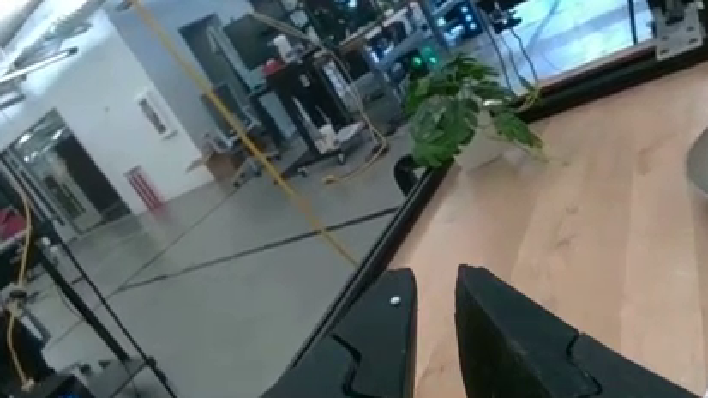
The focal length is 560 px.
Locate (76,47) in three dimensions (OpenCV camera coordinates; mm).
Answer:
(-2361, -1292, 4764)

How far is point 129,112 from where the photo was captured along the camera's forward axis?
4.897 meters

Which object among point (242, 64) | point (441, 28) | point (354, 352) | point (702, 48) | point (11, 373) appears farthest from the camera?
point (242, 64)

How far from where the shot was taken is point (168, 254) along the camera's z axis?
15.024ft

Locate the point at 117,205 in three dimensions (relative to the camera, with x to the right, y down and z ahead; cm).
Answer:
(-209.1, 5.1, 499.4)

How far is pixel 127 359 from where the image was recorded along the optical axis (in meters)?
2.716

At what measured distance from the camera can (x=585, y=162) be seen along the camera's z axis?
0.568 m

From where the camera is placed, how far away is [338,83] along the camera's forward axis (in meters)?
4.352

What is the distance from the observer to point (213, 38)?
15.770 feet

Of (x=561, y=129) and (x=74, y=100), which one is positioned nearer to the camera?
(x=561, y=129)

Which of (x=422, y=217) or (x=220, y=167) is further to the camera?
(x=220, y=167)

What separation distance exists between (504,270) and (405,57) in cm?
408.5

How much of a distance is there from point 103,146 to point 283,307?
3093 millimetres

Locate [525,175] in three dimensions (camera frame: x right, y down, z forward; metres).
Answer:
(0.194, -0.026, 0.621)

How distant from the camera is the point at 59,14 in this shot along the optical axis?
4682 mm

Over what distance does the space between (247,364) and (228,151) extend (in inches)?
118.51

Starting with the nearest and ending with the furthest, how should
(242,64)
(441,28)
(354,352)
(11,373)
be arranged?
(354,352) → (11,373) → (441,28) → (242,64)

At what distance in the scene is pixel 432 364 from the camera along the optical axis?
0.416 m

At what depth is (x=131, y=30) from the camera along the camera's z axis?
4811 mm

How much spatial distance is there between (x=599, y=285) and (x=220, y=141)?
4881mm

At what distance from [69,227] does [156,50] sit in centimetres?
171.0

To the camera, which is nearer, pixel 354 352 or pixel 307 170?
pixel 354 352

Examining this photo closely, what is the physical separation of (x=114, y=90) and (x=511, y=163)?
484.7 cm
